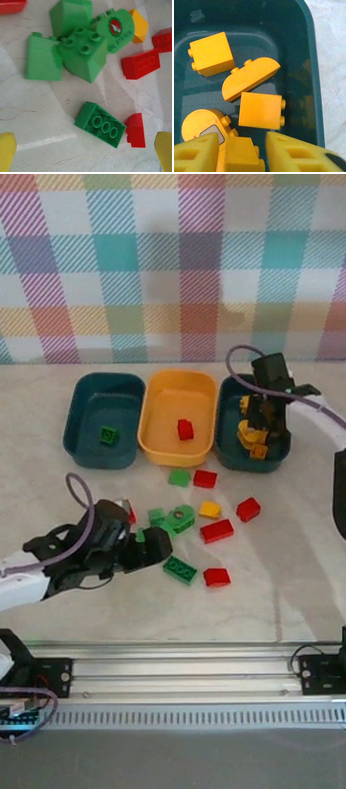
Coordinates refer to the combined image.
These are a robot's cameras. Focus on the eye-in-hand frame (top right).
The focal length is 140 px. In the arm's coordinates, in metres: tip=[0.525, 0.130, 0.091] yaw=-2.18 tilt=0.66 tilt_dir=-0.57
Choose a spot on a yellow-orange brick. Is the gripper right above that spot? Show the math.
Yellow-orange brick: pixel (240, 153)
Spot straight below the gripper: (242, 137)
Offset right in the image: about -0.001 m
Offset up in the image: about -0.007 m
Image right, in the arm's axes = (cos(yaw), sin(yaw)) = (cos(-2.18), sin(-2.18)) = (-0.572, -0.820)
Image up, in the arm's axes = (-sin(yaw), cos(yaw)) = (0.820, -0.572)
Move = offset right * image right + offset up * image up = -0.001 * (-0.572, -0.820) + (-0.007) * (0.820, -0.572) = (-0.005, 0.005) m
New position = tip + move = (0.525, 0.130) + (-0.005, 0.005) = (0.520, 0.135) m
Length of the move = sqrt((-0.005)^2 + 0.005^2) = 0.007 m
Lined up (within 0.02 m)? 0.007 < 0.02, so yes
